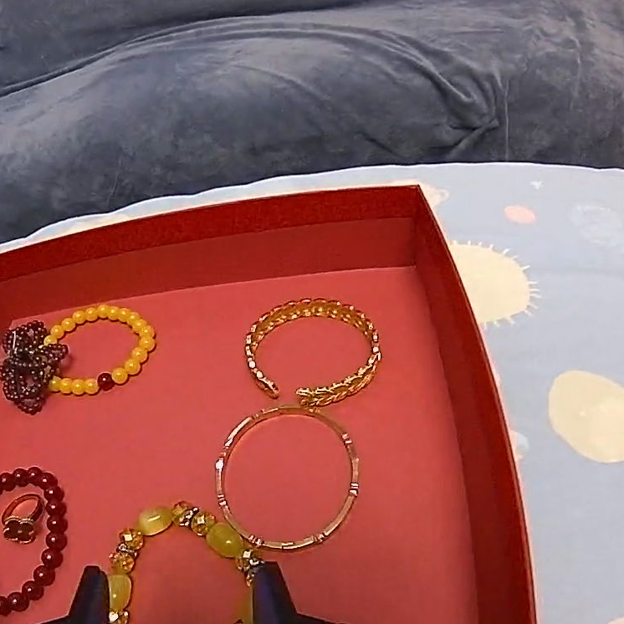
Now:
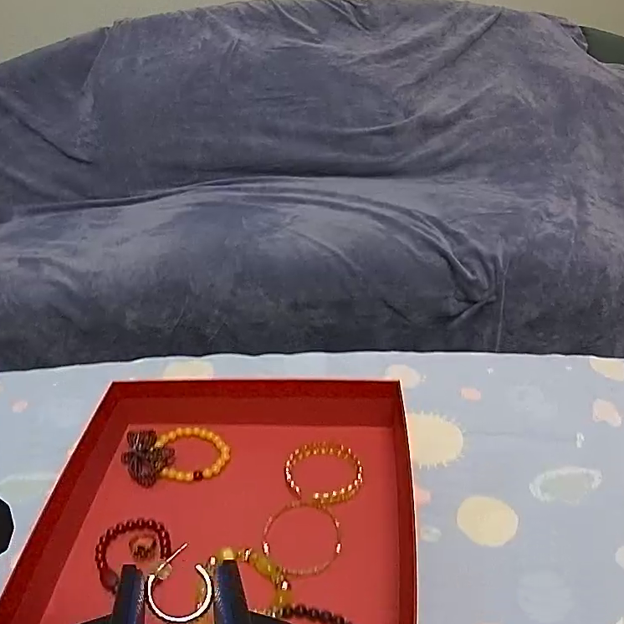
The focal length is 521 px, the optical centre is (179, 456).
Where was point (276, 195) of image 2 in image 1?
[214, 35]
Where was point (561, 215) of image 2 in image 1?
[559, 35]
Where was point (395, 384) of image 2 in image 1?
[411, 191]
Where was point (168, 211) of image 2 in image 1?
[90, 74]
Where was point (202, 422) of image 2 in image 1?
[112, 296]
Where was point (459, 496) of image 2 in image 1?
[545, 374]
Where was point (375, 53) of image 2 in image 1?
out of view
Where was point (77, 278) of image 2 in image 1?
out of view
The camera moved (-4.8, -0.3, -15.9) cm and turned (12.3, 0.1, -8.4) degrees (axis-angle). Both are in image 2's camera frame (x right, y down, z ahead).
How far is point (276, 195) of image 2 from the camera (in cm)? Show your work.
Same point in image 1: (214, 35)
Lens distortion: too large to triangulate
Depth by eye ≈ 95.6 cm
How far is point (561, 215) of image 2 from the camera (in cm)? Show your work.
Same point in image 1: (559, 35)
Lens distortion: too large to triangulate
Depth by eye ≈ 71.8 cm
